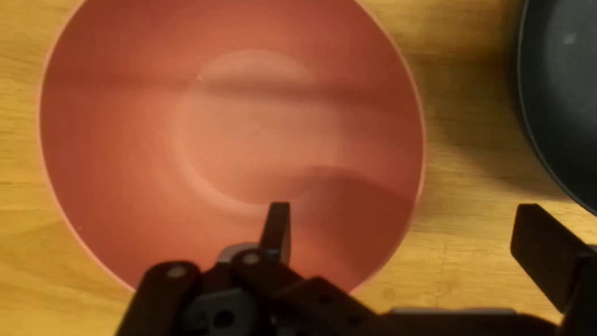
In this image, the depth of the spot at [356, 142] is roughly 0.225 metres.
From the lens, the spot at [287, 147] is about 0.242 metres away.
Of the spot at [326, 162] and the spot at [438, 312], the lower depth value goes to the spot at [438, 312].
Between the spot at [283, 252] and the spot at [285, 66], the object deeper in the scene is the spot at [285, 66].
